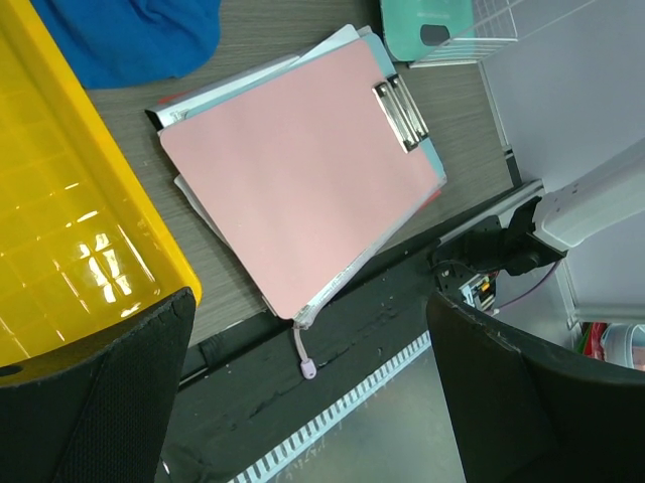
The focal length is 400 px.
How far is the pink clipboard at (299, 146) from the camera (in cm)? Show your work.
True span ≈ 21.8 cm
Edges: (259, 86), (367, 246)
Apparent span = √((367 − 259)² + (246 − 86)²) = 193 px
Depth = focal length × true span / apparent span = 400 × 21.8 / 193 = 45.2 cm
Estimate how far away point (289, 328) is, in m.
0.435
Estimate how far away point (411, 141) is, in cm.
53.6
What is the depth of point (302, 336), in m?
0.442
